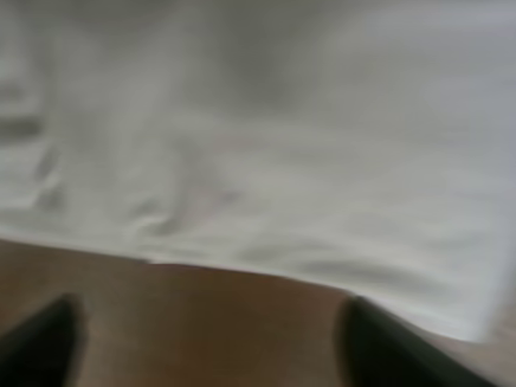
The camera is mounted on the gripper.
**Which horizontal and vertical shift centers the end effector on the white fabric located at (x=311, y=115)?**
right 42 millimetres; up 26 millimetres

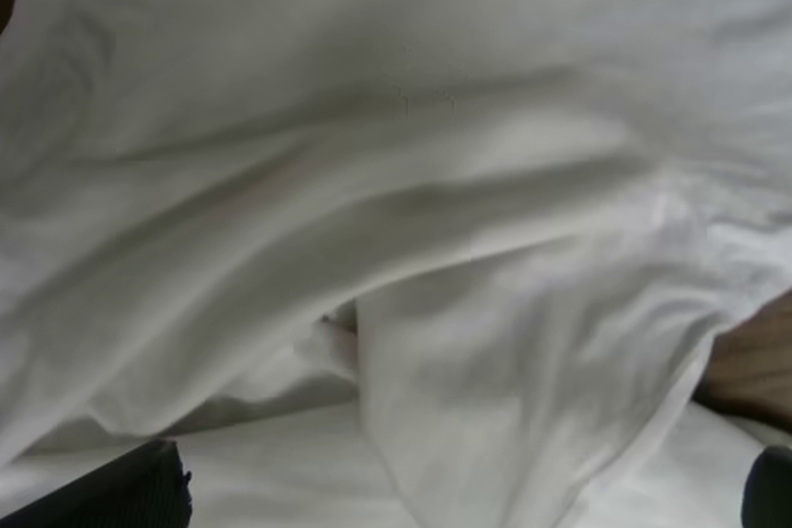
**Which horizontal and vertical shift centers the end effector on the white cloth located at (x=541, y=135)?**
right 25 millimetres; up 24 millimetres

